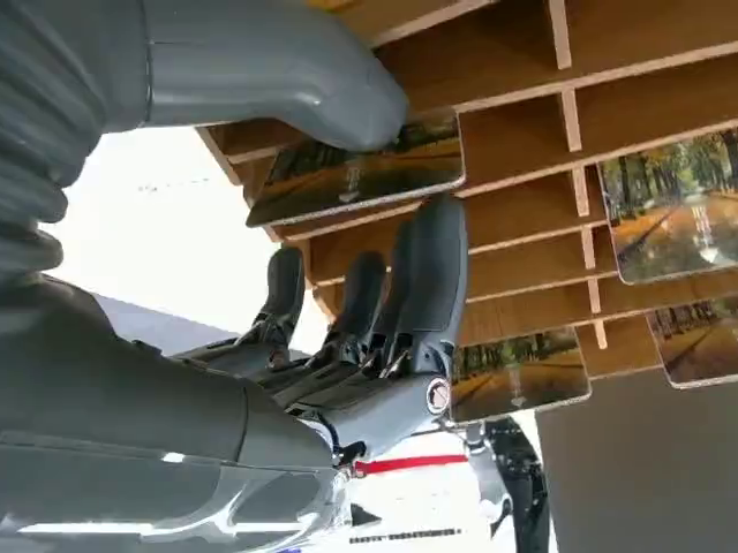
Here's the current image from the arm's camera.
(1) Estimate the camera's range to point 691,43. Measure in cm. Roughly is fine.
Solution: Roughly 12 cm.
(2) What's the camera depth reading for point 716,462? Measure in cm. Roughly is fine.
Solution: Roughly 26 cm.
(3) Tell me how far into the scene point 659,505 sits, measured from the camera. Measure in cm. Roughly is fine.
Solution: Roughly 27 cm.
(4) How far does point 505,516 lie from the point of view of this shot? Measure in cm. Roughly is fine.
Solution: Roughly 180 cm.
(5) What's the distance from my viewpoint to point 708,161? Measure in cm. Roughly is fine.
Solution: Roughly 15 cm.
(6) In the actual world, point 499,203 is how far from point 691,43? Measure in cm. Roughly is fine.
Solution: Roughly 7 cm.
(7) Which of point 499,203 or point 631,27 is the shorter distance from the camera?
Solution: Point 631,27.
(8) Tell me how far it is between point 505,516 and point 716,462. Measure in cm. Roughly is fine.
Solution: Roughly 175 cm.
